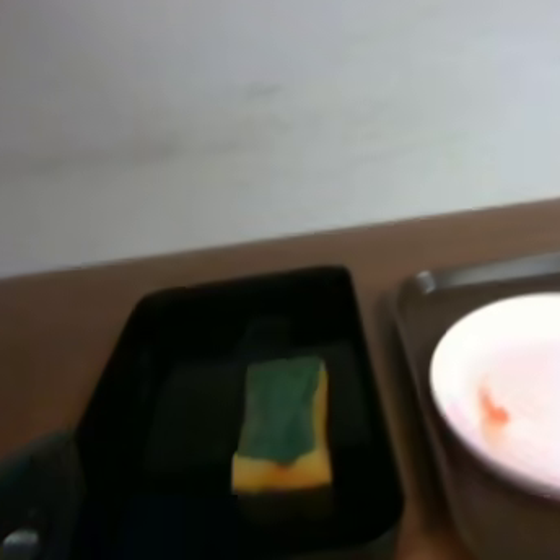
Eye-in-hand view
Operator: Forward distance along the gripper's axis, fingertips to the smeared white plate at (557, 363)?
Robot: The smeared white plate at (557, 363) is 0.238 m ahead.
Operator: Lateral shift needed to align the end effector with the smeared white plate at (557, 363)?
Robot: About 0.153 m right, I think.
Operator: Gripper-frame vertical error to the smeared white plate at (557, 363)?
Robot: The gripper's vertical error to the smeared white plate at (557, 363), expressed in its own frame, is 0.155 m down.
